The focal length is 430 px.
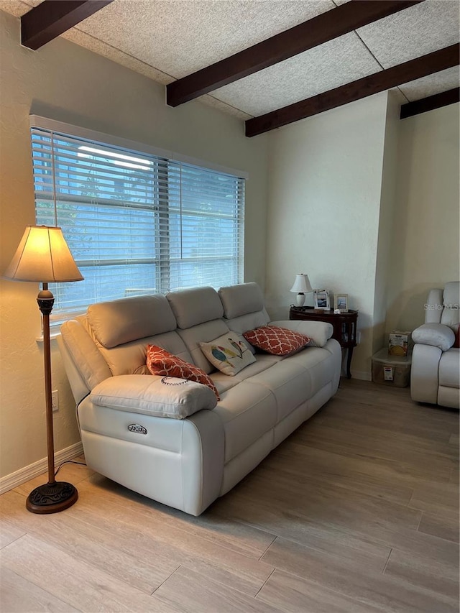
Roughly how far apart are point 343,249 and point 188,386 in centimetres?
277

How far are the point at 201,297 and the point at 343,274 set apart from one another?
5.77 feet

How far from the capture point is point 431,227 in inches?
173

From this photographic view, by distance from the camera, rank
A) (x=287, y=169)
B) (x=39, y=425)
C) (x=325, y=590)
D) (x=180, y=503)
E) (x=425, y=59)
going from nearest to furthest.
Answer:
(x=325, y=590) < (x=180, y=503) < (x=39, y=425) < (x=425, y=59) < (x=287, y=169)

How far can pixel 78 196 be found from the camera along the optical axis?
2.71 meters

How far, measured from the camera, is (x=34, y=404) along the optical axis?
98.8 inches

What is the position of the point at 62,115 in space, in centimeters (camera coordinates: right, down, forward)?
(-98, -112, 254)

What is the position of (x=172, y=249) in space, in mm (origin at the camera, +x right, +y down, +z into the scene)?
(-461, -458, 3510)

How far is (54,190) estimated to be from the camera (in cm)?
255

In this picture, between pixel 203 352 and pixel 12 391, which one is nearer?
pixel 12 391

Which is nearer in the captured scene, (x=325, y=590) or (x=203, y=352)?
(x=325, y=590)

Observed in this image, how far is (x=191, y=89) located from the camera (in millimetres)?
3129

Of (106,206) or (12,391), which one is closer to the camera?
(12,391)

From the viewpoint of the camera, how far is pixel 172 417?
2.01 metres

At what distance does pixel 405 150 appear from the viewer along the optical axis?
4.44m

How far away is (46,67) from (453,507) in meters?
3.24

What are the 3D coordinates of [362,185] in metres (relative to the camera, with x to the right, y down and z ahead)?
(1.26, -1.15, 4.13)

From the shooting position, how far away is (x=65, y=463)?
2664 mm

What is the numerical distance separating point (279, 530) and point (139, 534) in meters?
0.66

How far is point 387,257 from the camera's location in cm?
450

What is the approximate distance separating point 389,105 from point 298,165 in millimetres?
987

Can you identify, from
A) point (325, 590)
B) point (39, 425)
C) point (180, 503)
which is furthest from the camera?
point (39, 425)

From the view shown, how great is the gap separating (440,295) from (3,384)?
12.1ft
